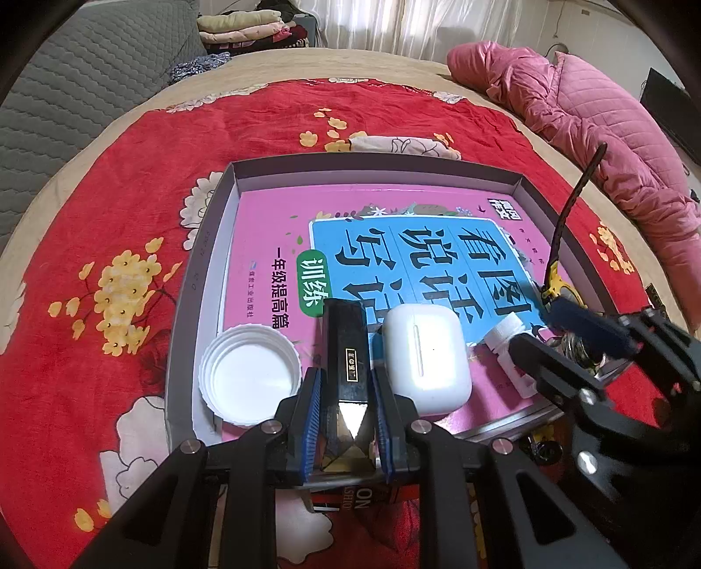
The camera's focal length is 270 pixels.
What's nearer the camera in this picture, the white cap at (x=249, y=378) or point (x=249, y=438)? Point (x=249, y=438) is closest.
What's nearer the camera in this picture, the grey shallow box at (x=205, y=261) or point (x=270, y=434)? Point (x=270, y=434) is closest.
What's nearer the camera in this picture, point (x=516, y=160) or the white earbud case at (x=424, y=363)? The white earbud case at (x=424, y=363) is closest.
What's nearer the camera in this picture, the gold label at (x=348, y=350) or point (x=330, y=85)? The gold label at (x=348, y=350) is closest.
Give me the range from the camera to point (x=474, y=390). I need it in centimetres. Approximately 13.4 cm.
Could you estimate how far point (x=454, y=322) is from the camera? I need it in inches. 5.2 in, roughly.
